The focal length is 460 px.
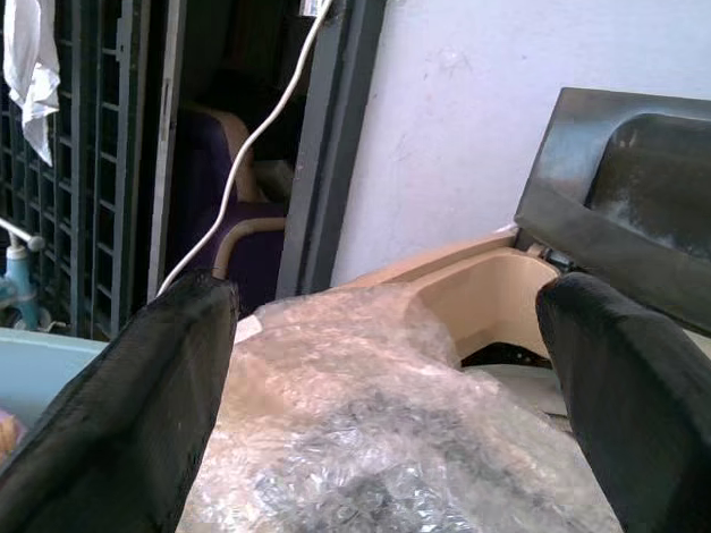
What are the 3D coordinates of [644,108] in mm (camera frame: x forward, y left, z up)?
(401, -254, 139)

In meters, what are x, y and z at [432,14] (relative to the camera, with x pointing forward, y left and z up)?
(0.648, -0.110, 0.358)

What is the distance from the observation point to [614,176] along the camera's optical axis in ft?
1.360

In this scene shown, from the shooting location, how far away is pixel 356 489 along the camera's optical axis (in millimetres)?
154

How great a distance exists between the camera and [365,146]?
2.465ft

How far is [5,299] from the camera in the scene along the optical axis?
1395 mm

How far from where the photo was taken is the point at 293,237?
808 millimetres

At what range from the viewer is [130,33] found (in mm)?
1142

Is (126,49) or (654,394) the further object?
(126,49)

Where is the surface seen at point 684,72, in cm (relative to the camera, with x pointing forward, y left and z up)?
(47.2, -33.9, 20.0)

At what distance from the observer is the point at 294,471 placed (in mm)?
159

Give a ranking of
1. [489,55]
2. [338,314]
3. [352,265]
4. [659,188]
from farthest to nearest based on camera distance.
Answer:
1. [352,265]
2. [489,55]
3. [659,188]
4. [338,314]

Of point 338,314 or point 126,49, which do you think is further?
point 126,49

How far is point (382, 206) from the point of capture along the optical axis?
0.751m

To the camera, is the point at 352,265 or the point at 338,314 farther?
the point at 352,265

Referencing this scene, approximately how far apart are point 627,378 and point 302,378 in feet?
0.493

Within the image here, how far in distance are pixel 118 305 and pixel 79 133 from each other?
0.502 m

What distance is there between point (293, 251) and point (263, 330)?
0.585 m

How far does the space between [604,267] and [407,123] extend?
383 mm

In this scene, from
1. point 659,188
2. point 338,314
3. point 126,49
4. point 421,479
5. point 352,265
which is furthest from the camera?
point 126,49

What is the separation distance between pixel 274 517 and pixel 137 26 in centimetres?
132.9

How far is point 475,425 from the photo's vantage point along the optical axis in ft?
0.608

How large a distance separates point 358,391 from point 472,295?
0.723 ft
